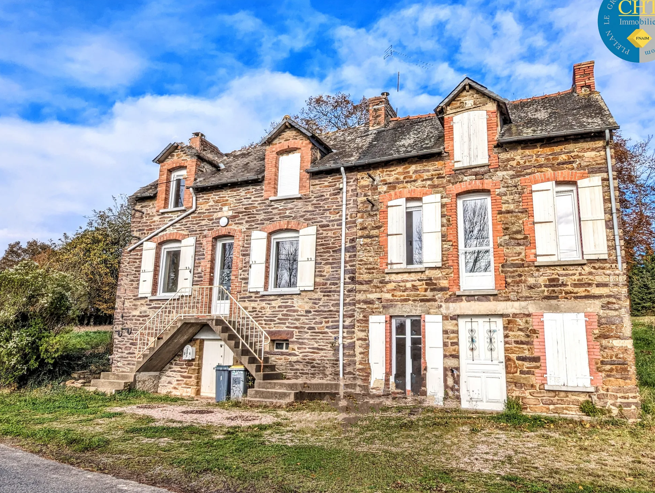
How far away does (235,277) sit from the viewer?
13544 mm

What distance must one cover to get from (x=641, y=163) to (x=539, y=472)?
1717 cm

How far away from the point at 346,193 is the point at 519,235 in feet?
14.5

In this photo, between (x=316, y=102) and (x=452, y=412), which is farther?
(x=316, y=102)

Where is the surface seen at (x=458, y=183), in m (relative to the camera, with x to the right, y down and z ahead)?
(3.06, -1.46, 11.11)

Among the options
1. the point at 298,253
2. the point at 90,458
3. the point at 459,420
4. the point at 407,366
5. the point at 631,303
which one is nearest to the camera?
the point at 90,458

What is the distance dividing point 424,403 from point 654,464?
15.3 feet

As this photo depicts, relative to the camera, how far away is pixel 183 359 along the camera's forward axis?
45.0 feet

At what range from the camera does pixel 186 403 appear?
11775mm

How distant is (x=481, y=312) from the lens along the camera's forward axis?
10.3 metres

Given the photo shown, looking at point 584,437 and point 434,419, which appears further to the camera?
point 434,419

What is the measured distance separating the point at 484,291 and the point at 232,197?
25.2 ft

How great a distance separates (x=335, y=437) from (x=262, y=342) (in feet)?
17.0

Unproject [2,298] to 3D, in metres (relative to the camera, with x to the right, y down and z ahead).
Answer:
(-8.94, 1.44, 13.30)

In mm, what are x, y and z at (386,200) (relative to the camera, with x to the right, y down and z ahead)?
(1471, -1158, 11908)

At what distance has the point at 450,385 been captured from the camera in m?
10.3

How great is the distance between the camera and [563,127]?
10307 mm

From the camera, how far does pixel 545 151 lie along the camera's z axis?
10403mm

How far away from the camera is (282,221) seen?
13149 mm

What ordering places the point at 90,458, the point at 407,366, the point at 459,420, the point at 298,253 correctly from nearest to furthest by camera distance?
the point at 90,458, the point at 459,420, the point at 407,366, the point at 298,253

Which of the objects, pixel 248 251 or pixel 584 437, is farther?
pixel 248 251

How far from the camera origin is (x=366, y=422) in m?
9.00

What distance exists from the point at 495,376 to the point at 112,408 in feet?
27.3
